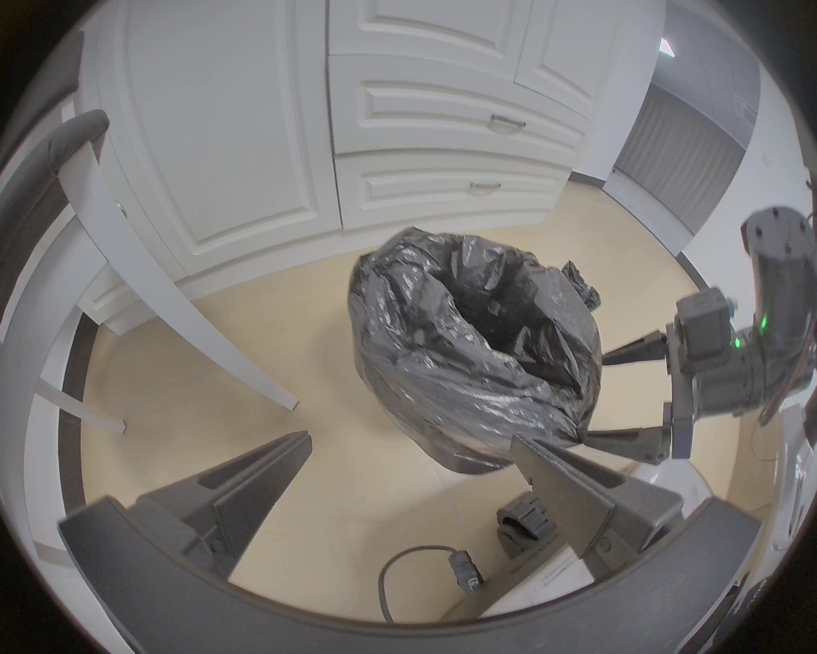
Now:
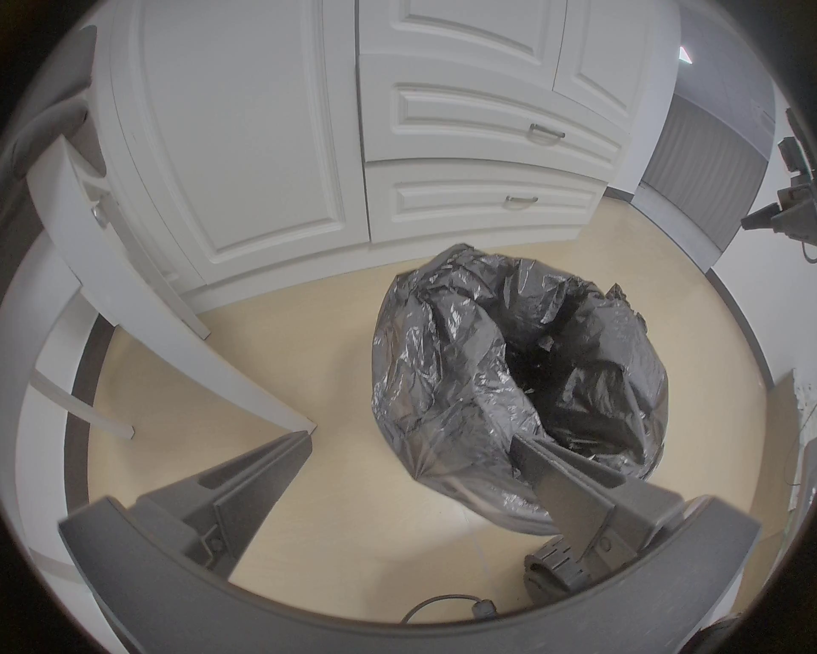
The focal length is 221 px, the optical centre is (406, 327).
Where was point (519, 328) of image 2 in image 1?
[467, 295]
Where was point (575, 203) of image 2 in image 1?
[540, 188]
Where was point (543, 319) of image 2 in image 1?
[486, 286]
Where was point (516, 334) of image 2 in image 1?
[465, 300]
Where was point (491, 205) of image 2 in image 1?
[456, 191]
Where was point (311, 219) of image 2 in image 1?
[286, 209]
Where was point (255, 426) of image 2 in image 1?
[242, 404]
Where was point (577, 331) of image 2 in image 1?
[518, 295]
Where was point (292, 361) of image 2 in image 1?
[274, 342]
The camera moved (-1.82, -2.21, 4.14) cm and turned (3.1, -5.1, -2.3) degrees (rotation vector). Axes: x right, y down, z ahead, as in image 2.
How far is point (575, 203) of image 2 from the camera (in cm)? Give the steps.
Match in image 1: (540, 188)
Lens distortion: too large to triangulate
Depth by eye ≈ 53.7 cm
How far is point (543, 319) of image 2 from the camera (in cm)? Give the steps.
Match in image 1: (486, 286)
Lens distortion: too large to triangulate
Depth by eye ≈ 20.8 cm
